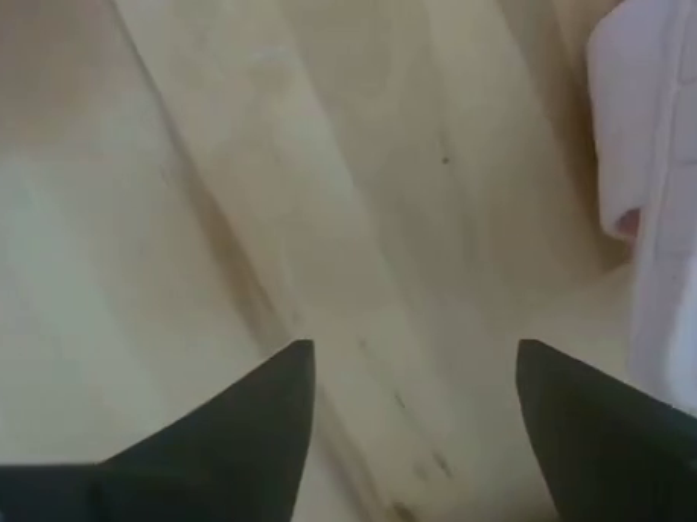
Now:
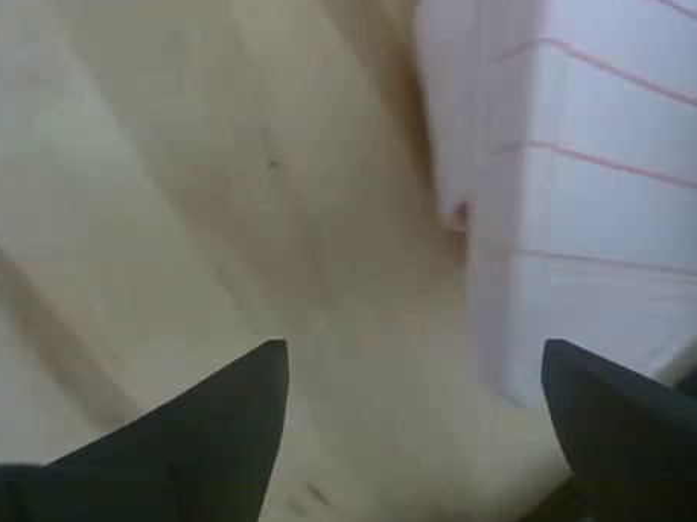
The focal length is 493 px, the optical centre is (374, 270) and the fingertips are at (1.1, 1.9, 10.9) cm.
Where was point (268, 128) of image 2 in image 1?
[445, 128]
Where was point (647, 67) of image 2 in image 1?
out of view
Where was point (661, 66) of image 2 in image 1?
out of view
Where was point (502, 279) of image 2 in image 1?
[676, 279]
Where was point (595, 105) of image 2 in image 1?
out of view
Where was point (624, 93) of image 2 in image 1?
out of view
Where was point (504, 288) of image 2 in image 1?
[674, 288]
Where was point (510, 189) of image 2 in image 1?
[691, 199]
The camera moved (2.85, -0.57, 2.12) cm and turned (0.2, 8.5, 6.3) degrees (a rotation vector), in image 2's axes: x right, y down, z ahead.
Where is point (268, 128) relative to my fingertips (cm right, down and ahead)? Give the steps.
Match in image 1: (445, 128)
Lens distortion: small
Corrected for the turn = (445, 128) rotated by (-0.2, -8.5, -6.3) degrees = (356, 128)
Shift in x = 356 - 268 = 88 px
Pixels from centre = 356 - 374 = -18 px
Depth = (focal length * move right - pixels from centre * move ahead) / shift = (493 * 2.85 - (-18) * 2.12) / 88 = (1405.05 - (-38.16)) / 88 = 1443.21 / 88 = 16.4 cm
Right of the camera = (x - centre x) * depth / focal length = (268 - 374) * 16.4 / 493 = -3.5 cm
Down from the camera = (y - centre y) * depth / focal length = (128 - 270) * 16.4 / 493 = -4.7 cm
Offset = (right, down, depth) - fingertips = (-3.5, -4.7, 16.4) - (1.1, 1.9, 10.9) = (-4.6, -6.6, 5.5) cm
Between the fingers? no
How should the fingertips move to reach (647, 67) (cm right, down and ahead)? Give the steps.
Match in image 1: out of view, so can't triangulate
Estimated depth ~ 12.9 cm
Right of the camera = (x - centre x) * depth / focal length = (647 - 374) * 12.9 / 493 = 7.1 cm
Down from the camera = (y - centre y) * depth / focal length = (67 - 270) * 12.9 / 493 = -5.3 cm
Offset = (right, down, depth) - fingertips = (7.1, -5.3, 12.9) - (1.1, 1.9, 10.9) = (6.0, -7.2, 2.0) cm
Between the fingers? no
